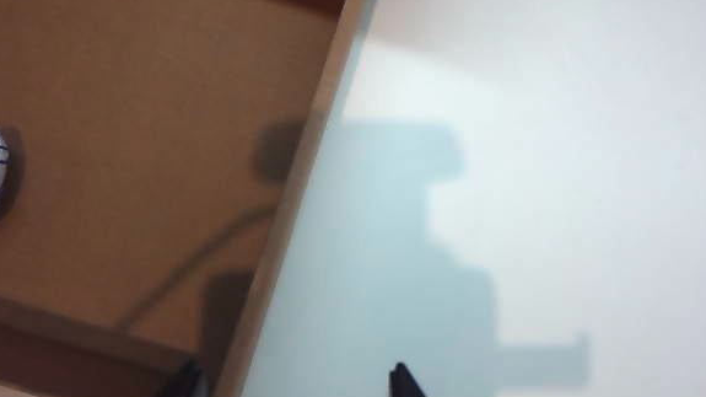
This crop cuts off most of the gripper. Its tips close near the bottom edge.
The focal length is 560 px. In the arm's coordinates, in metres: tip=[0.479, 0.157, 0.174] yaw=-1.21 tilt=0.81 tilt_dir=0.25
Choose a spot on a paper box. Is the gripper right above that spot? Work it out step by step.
Paper box: pixel (139, 121)
Where the gripper would land: (297, 343)
Error right in the image: about -0.070 m
Error up in the image: about 0.089 m
Image right, in the arm's axes = (cos(yaw), sin(yaw)) = (cos(-1.21), sin(-1.21)) = (0.353, -0.936)
Image up, in the arm's axes = (-sin(yaw), cos(yaw)) = (0.936, 0.353)
Move = error right * image right + error up * image up = -0.070 * (0.353, -0.936) + 0.089 * (0.936, 0.353) = (0.059, 0.097) m
Target = tip + move = (0.479, 0.157) + (0.059, 0.097) = (0.538, 0.254) m
Distance to move = sqrt(0.059^2 + 0.097^2) = 0.114 m
Lined up (within 0.02 m)? 0.114 >= 0.02, so no
